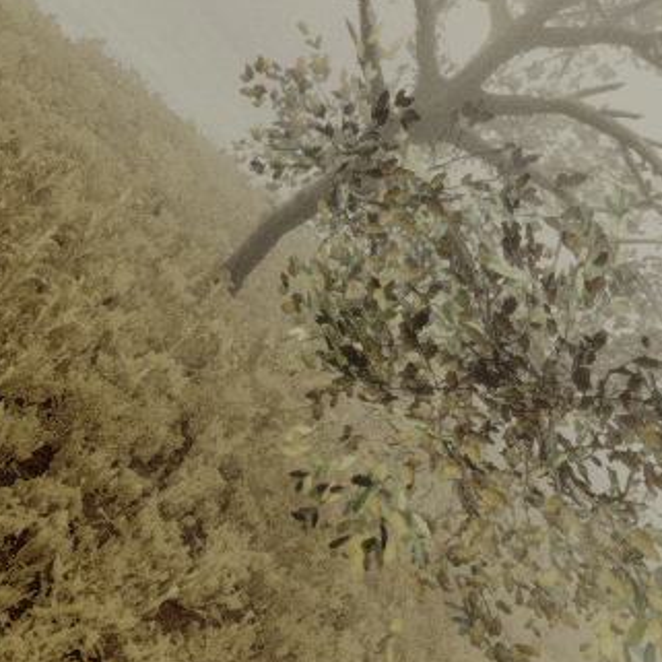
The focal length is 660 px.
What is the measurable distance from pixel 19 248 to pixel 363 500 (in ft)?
11.1

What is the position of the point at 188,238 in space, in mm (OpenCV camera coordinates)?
(-2294, -1498, 10125)

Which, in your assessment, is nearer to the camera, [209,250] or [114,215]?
[114,215]

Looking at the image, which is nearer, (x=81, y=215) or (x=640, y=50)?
(x=81, y=215)

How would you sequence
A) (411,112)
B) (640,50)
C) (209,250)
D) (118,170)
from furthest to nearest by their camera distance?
(209,250) → (118,170) → (640,50) → (411,112)

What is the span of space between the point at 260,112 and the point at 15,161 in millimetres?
33298

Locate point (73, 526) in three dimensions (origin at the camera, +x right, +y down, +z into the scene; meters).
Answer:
(-1.87, 1.39, 4.67)

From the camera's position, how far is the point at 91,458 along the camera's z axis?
4.73 m

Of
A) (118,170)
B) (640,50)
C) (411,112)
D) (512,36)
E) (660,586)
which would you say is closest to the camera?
(660,586)

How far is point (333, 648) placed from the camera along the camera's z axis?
19.0 ft

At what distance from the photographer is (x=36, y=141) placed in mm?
7344

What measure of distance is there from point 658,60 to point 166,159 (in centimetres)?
774

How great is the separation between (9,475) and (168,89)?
17.5 m

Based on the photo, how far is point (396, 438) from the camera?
5.00m

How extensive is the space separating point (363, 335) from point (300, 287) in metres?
6.61

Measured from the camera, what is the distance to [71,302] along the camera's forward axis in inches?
203

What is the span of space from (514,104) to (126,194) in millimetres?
4874

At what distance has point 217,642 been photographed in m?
4.82

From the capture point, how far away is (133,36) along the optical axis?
2218 cm

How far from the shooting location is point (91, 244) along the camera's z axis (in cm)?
642

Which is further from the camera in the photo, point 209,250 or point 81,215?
point 209,250

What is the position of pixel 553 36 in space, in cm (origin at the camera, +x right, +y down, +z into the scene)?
(253, -349, 792)
